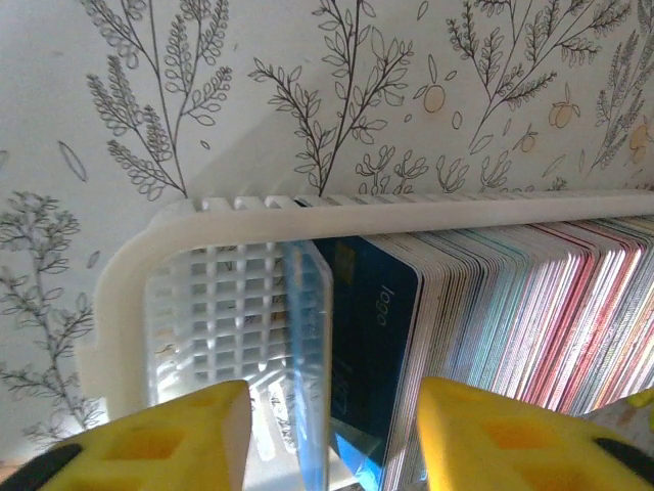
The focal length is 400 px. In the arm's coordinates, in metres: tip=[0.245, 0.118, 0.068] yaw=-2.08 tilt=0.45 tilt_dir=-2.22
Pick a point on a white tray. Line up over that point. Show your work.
White tray: pixel (132, 292)
Where the gripper would land: (263, 282)
Offset right in the picture ~ -0.036 m
Offset up in the picture ~ 0.031 m (as if seen from straight overhead; perspective puts the point's pixel below the landing spot)
Picture right, in the arm's axes = (cos(yaw), sin(yaw)) = (cos(-2.08), sin(-2.08)) = (-0.487, -0.873)
Picture up, in the arm's axes = (-sin(yaw), cos(yaw)) = (0.873, -0.487)
Move = offset right * picture right + offset up * picture up = -0.036 * (-0.487, -0.873) + 0.031 * (0.873, -0.487) = (0.045, 0.016) m
New position = tip + move = (0.245, 0.118) + (0.045, 0.016) = (0.290, 0.134) m
Length of the move = sqrt(0.045**2 + 0.016**2) = 0.048 m
Lined up before the move (within 0.02 m)? 0.048 >= 0.02, so no
